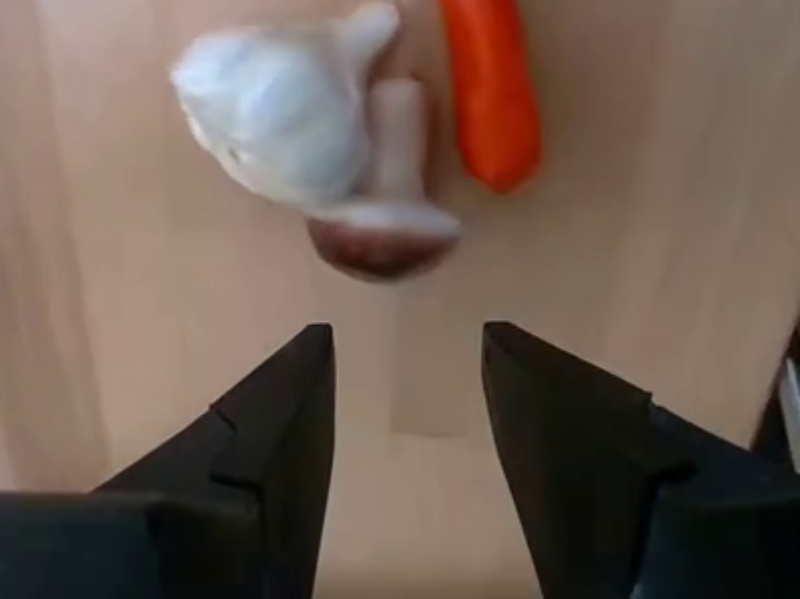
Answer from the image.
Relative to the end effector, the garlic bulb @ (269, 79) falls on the left.
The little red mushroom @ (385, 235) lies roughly 22 mm from the fingertips.
